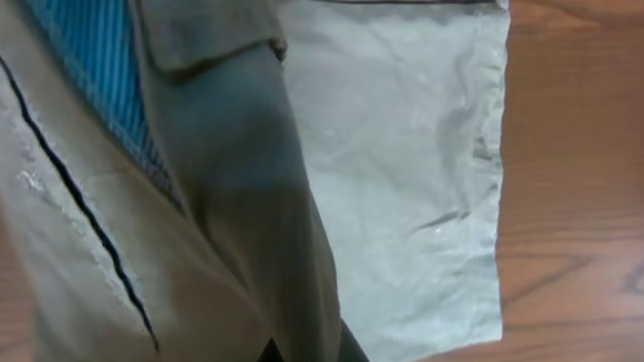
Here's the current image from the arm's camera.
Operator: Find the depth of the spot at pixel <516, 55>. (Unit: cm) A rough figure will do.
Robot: 29 cm.
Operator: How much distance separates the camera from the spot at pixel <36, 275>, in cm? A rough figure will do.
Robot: 25 cm.
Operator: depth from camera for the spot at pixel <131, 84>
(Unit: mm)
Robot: 227 mm.
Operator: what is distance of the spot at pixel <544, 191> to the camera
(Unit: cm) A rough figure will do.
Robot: 32 cm.
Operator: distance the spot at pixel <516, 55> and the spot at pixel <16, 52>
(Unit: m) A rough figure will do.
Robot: 0.30 m.
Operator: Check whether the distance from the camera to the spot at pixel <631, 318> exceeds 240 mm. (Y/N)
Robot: Y.
